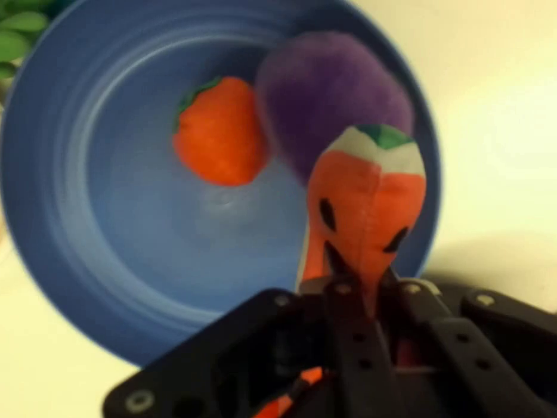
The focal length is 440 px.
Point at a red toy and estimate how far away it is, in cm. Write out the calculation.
Position in the image: (225, 137)
Edges: (206, 89), (231, 186)
Span in pixels = sqrt((231 - 206)^2 + (186 - 89)^2) = 100 px
True span: about 5.0 cm
Distance from the camera = focal length * true span / span in pixels = 440 * 5.0 / 100 = 22.0 cm
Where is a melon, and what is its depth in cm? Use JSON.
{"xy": [367, 197], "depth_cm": 13.1}
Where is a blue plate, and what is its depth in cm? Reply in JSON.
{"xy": [141, 238], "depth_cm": 29.5}
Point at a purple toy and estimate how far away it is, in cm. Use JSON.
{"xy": [330, 95], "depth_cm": 17.9}
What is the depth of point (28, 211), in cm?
26.6
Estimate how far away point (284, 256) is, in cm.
29.3
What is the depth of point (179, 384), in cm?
9.0
